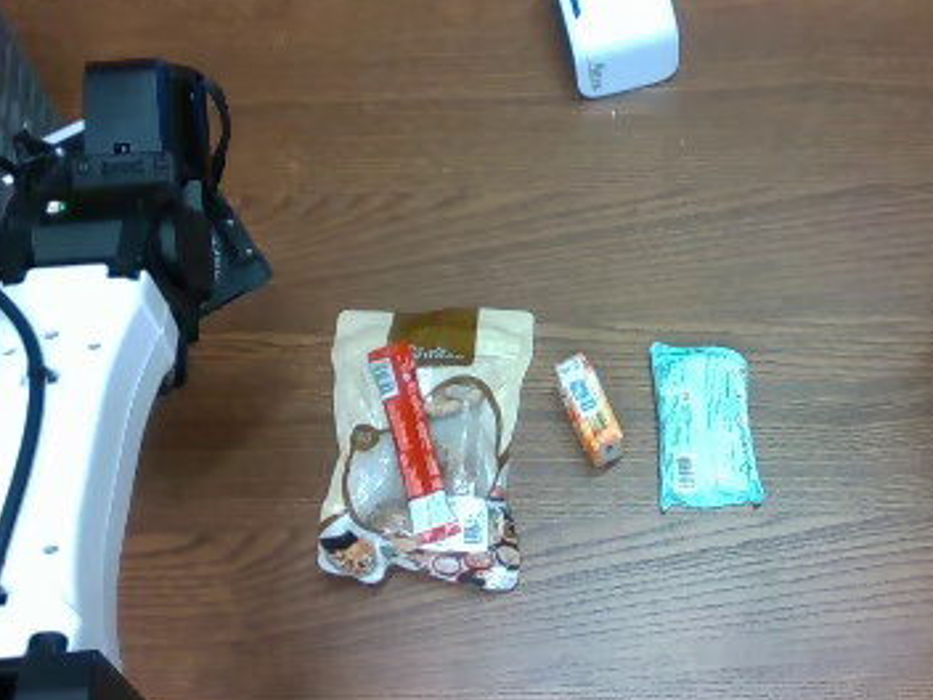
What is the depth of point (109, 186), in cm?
54.7
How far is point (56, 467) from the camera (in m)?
0.457
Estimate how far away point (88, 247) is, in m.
0.521
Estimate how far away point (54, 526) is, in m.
0.442
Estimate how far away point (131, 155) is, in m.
0.592
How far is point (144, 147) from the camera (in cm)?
59.2
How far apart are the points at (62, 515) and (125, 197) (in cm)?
16.0
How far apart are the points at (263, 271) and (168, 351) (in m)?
0.224
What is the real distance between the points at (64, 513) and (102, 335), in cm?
8.3
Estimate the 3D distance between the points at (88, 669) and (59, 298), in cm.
17.3
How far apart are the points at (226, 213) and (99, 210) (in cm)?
22.2
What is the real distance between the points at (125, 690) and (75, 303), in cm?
16.8
